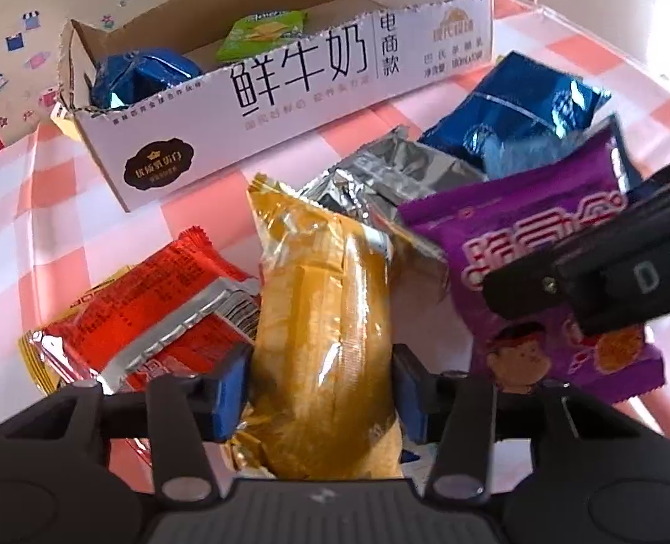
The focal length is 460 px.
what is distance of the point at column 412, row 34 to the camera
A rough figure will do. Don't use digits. Twenty-six centimetres.
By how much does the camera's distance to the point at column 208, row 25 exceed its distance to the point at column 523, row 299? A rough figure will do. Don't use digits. Twenty-four centimetres.
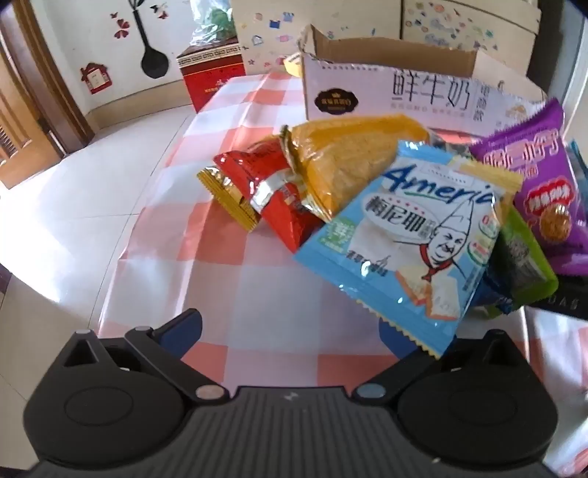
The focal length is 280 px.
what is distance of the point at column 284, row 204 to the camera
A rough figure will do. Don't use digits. Sixteen centimetres.
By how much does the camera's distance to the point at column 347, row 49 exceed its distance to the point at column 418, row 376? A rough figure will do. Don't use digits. Twenty-seven centimetres.
